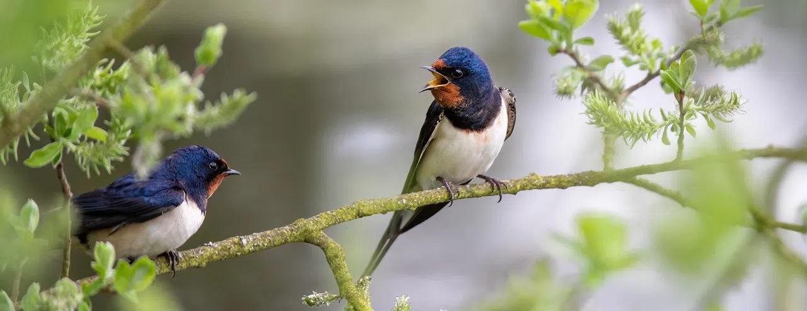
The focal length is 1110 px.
Q: How far does the camera sit from the perched swallow located at x=452, y=137?
A: 71.0 cm
Q: How far does the camera sit from point x=29, y=9?
A: 26.9 cm
Q: How far does the camera sit from point x=143, y=230?
A: 59.0 cm
Q: How far does the camera sit from point x=603, y=237?
A: 29.5 cm
